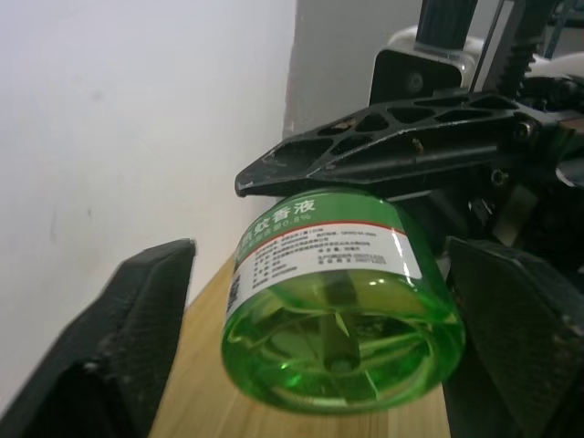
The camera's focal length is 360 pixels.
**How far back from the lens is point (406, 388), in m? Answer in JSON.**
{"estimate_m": 0.09}

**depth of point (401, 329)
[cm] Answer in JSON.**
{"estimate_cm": 8}

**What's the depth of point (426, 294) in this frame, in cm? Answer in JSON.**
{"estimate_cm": 7}

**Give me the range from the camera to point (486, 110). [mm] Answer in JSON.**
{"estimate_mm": 100}

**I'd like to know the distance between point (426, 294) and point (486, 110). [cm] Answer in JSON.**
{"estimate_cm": 6}

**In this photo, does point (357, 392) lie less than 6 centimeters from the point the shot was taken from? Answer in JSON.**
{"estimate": false}

